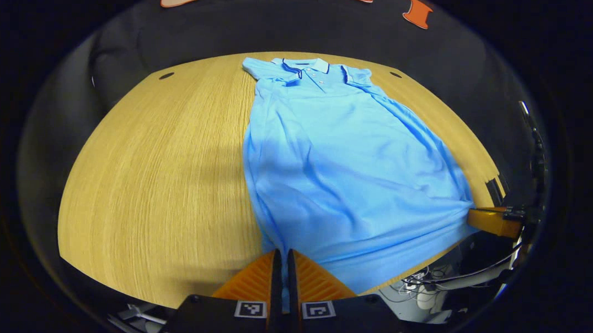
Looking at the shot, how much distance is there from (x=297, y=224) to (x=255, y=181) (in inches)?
2.55

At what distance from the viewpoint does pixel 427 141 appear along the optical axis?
249 millimetres

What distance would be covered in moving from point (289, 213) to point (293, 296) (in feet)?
0.291

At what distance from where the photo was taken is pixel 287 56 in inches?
19.39

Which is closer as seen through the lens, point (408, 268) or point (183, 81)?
point (408, 268)

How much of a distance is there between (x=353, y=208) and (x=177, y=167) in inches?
8.13

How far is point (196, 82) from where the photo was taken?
33.0cm

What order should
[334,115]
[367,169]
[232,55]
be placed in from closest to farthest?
[367,169]
[334,115]
[232,55]

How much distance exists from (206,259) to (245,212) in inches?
2.55

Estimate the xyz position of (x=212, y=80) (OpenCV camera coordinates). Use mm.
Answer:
(-191, -237, 335)

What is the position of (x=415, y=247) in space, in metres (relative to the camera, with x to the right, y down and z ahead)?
(0.134, 0.096, 0.142)

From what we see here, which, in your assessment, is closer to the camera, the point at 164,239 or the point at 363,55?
the point at 164,239

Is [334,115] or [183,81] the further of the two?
[183,81]

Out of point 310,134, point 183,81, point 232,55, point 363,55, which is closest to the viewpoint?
point 310,134

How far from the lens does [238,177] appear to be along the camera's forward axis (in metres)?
0.181

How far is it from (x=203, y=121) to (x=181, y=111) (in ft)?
0.236

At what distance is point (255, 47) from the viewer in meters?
0.499

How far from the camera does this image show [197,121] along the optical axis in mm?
233

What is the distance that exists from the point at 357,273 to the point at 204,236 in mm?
147

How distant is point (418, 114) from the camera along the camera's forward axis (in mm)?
330

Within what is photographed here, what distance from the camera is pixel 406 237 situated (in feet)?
0.485

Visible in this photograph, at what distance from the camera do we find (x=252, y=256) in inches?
5.17

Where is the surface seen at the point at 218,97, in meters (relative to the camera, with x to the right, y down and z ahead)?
(-0.140, -0.150, 0.282)
